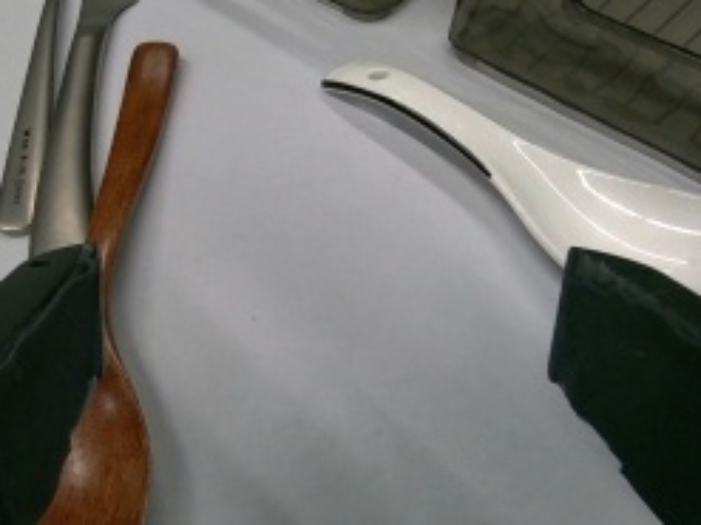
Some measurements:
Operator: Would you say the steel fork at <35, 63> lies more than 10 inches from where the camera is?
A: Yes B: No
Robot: B: No
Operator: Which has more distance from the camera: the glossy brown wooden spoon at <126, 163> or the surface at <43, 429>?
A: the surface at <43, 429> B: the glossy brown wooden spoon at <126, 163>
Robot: B: the glossy brown wooden spoon at <126, 163>
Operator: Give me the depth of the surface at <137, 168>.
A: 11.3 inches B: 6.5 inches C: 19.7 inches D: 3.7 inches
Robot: B: 6.5 inches
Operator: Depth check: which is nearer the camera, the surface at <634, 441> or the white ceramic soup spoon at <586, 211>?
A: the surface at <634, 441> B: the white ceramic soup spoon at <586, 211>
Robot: A: the surface at <634, 441>
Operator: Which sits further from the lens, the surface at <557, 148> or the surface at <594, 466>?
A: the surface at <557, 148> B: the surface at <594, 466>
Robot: A: the surface at <557, 148>
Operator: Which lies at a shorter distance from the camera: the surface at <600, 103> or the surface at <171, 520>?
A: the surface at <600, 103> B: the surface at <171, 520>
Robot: B: the surface at <171, 520>
